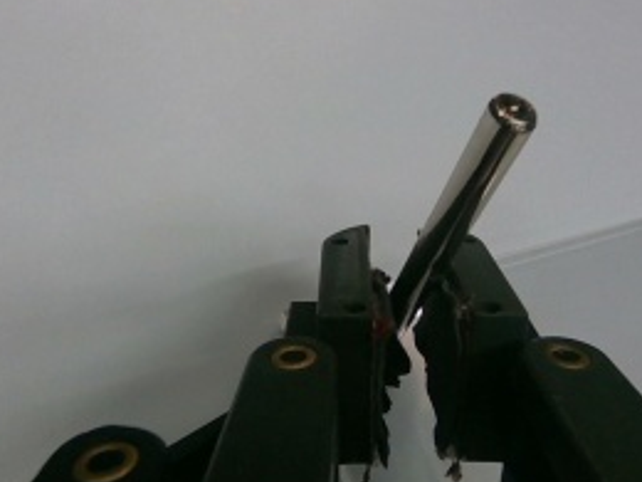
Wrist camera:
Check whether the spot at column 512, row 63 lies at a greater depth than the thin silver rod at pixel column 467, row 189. yes
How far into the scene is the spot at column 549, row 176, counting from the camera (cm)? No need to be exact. Estimated at 17 centimetres.
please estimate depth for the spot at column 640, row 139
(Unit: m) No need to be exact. It's roughly 0.19 metres from the lens.
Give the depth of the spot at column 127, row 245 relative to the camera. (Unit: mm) Estimated at 122 millimetres.
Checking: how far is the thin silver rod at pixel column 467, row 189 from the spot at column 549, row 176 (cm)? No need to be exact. I get 11 centimetres.
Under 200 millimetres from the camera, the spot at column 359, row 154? yes
